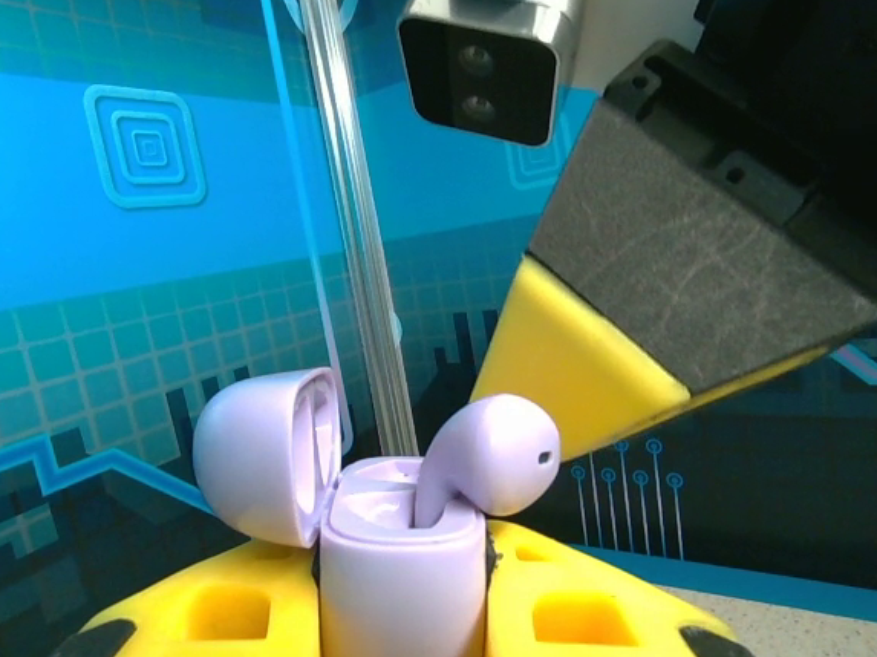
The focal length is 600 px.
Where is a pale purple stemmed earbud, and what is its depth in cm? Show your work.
Pixel: (493, 457)
Edge pixels: (419, 467), (560, 446)
Apparent size = √((560 − 419)² + (467 − 446)²) = 143 px
True size ≈ 1.9 cm
Distance from the camera = focal length × true size ÷ apparent size = 600 × 1.9 ÷ 143 = 8.0 cm
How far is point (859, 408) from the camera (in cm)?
54.6
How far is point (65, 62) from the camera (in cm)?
52.7
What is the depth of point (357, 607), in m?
0.07
